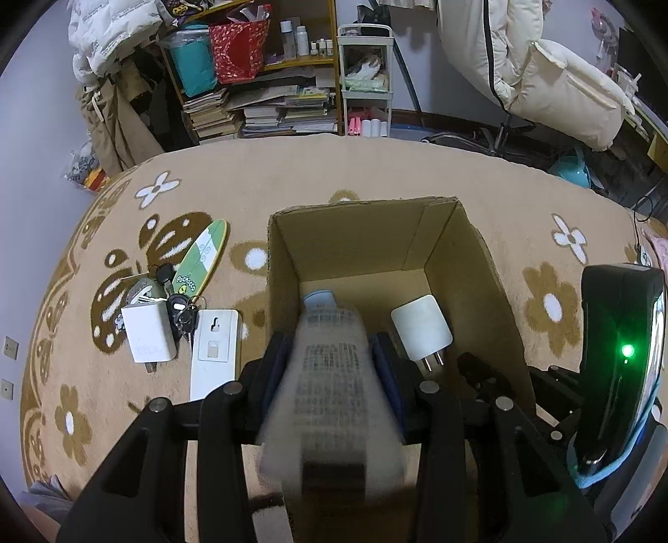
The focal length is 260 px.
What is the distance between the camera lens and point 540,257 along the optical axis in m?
0.26

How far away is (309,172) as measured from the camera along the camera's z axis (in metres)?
0.36

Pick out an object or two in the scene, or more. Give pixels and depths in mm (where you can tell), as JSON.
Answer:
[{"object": "white adapter", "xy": [148, 332], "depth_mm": 214}, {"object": "white plug charger", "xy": [422, 330], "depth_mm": 212}, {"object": "cluttered bookshelf", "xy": [267, 84], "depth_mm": 860}, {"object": "white tube", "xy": [330, 376]}, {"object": "office chair", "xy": [543, 84]}, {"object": "open cardboard box", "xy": [359, 238], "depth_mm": 210}]

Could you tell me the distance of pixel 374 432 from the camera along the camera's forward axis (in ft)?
0.21

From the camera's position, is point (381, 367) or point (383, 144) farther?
point (383, 144)

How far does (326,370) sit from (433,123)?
56.48 inches

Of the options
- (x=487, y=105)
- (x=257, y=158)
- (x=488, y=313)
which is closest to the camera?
(x=488, y=313)

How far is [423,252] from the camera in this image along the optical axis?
237 millimetres

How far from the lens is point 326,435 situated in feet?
0.21

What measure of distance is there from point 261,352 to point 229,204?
0.700ft

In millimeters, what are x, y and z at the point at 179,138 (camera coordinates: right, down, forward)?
(-755, -674, 1003)

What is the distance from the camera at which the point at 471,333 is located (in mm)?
175

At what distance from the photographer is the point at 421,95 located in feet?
3.35

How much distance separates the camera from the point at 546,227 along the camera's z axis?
0.945ft

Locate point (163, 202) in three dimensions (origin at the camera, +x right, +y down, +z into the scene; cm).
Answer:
(-27.8, -11.7, 35.4)

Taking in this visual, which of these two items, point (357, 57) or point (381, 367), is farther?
point (357, 57)

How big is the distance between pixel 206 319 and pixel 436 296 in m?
0.23

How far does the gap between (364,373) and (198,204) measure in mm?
354
